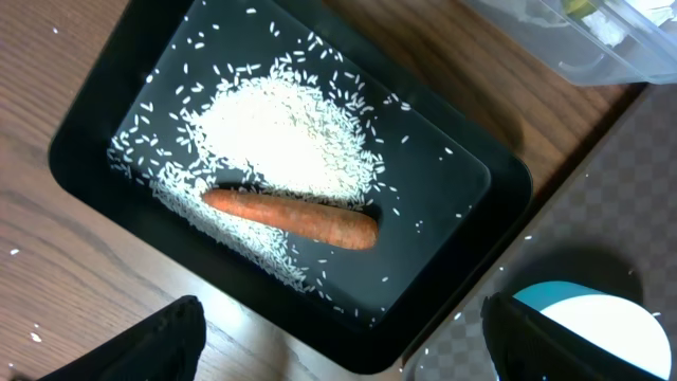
<question>wondering how long the orange carrot stick is</question>
<answer>12.4 centimetres</answer>
<question>width of the orange carrot stick?</question>
<answer>2.4 centimetres</answer>
<question>What is the distance between the camera and the orange carrot stick?</question>
<answer>24.1 centimetres</answer>
